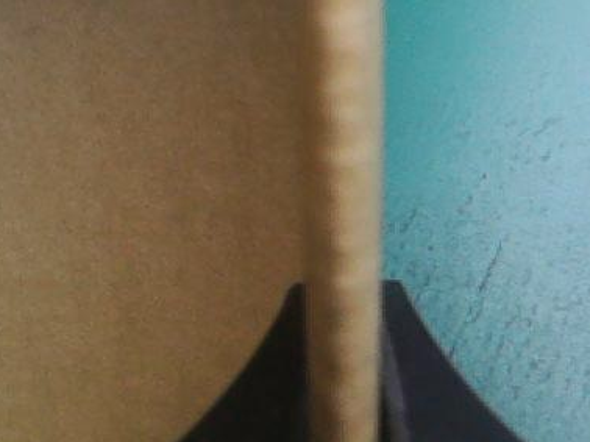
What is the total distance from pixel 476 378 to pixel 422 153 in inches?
4.69

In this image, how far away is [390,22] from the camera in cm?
44.4

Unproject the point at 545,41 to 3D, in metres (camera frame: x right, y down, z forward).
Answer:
(0.140, -0.100, 0.418)

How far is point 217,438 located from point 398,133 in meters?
0.352

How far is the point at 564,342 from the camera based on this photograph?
0.364 metres

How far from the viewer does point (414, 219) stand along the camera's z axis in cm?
40.1

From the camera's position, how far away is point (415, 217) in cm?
40.1

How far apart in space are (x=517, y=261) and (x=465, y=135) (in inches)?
2.93

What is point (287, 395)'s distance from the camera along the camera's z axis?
8.8 centimetres

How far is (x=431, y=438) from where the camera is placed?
0.079m

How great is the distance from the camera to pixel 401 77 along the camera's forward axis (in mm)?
430

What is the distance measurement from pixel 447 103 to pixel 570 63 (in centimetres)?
7.1

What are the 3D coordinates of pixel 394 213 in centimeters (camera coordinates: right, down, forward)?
(5.2, -0.4, 40.5)

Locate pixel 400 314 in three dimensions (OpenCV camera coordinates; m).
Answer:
(0.015, 0.013, 0.108)

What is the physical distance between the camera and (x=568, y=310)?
36.8 cm

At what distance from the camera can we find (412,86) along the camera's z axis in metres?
0.427

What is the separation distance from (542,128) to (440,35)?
0.269ft

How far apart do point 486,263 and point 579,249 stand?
0.046 m
